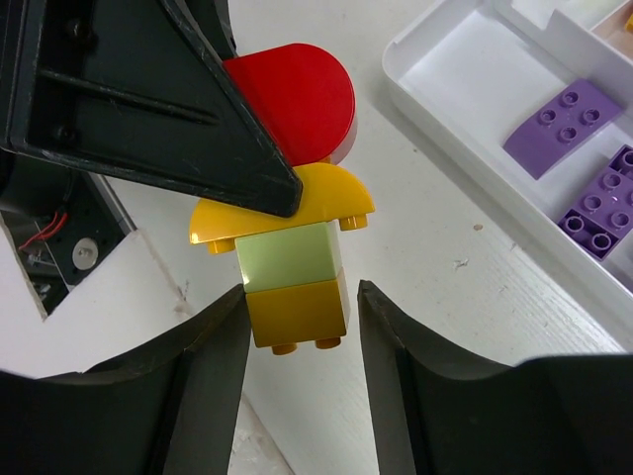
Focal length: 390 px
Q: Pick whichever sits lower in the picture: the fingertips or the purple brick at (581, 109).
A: the fingertips
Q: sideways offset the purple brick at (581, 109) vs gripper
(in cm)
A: right 16.3
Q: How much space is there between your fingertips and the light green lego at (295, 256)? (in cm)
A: 2.6
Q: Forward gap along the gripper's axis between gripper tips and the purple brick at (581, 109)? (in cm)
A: 12.7
